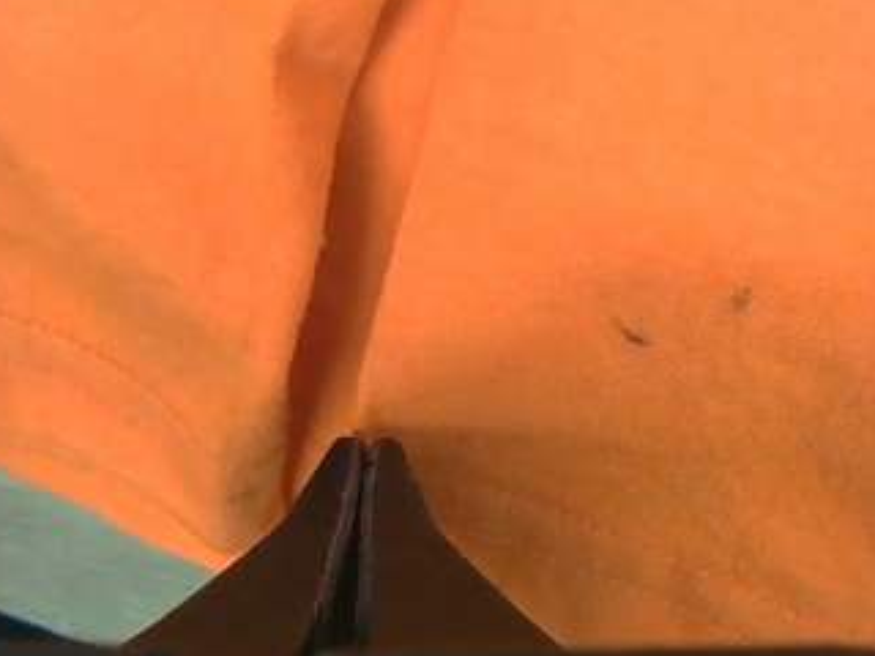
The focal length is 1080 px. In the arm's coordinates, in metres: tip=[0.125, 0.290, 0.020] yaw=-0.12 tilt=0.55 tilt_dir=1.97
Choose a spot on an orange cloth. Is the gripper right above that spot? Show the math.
Orange cloth: at (690, 97)
Going straight down, the gripper lands at: (370, 457)
Gap right in the picture: about 0.039 m
Gap up in the picture: about 0.052 m
Picture right, in the arm's axes = (cos(yaw), sin(yaw)) = (cos(-0.12), sin(-0.12)) = (0.993, -0.120)
Picture up, in the arm's axes = (-sin(yaw), cos(yaw)) = (0.120, 0.993)
Move = gap right * picture right + gap up * picture up = 0.039 * (0.993, -0.120) + 0.052 * (0.120, 0.993) = (0.045, 0.047) m
Goal = tip + move = (0.125, 0.290) + (0.045, 0.047) = (0.170, 0.337) m
Length of the move = sqrt(0.045^2 + 0.047^2) = 0.065 m
Lined up (within 0.02 m)? 0.065 >= 0.02, so no
